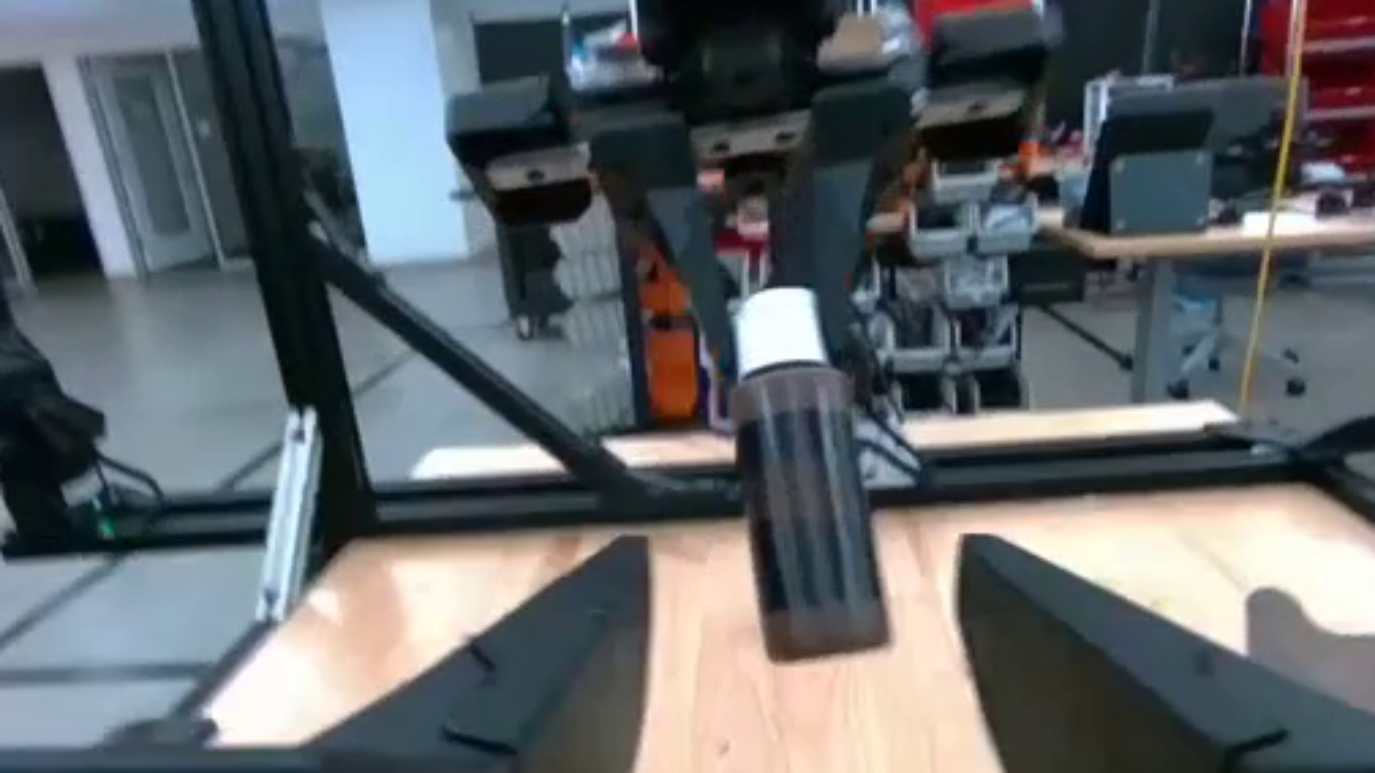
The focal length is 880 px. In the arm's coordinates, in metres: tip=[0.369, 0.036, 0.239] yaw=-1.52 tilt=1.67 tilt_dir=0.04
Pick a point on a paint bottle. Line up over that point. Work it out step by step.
Paint bottle: pixel (807, 507)
Going straight down, the gripper lands: below the image
Gap right in the image ≈ 0.009 m
Gap up in the image ≈ 0.110 m
Image right, in the arm's axes = (cos(yaw), sin(yaw)) = (cos(-1.52), sin(-1.52)) = (0.051, -0.999)
Image up, in the arm's axes = (-sin(yaw), cos(yaw)) = (0.999, 0.051)
Move = gap right * image right + gap up * image up = 0.009 * (0.051, -0.999) + 0.110 * (0.999, 0.051) = (0.110, -0.003) m
Target = tip + move = (0.369, 0.036) + (0.110, -0.003) = (0.479, 0.033) m
Length of the move = sqrt(0.110^2 + (-0.003)^2) = 0.110 m
Lined up before moving (within 0.02 m)? 0.110 >= 0.02, so no
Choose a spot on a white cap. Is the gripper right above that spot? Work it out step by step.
White cap: pixel (777, 314)
Going straight down, the gripper lands: below the image
Gap right in the image ≈ 0.006 m
Gap up in the image ≈ 0.141 m
Image right, in the arm's axes = (cos(yaw), sin(yaw)) = (cos(-1.52), sin(-1.52)) = (0.051, -0.999)
Image up, in the arm's axes = (-sin(yaw), cos(yaw)) = (0.999, 0.051)
Move = gap right * image right + gap up * image up = 0.006 * (0.051, -0.999) + 0.141 * (0.999, 0.051) = (0.141, 0.001) m
Target = tip + move = (0.369, 0.036) + (0.141, 0.001) = (0.510, 0.037) m
Length of the move = sqrt(0.141^2 + 0.001^2) = 0.141 m
Lined up (within 0.02 m)? 0.141 >= 0.02, so no
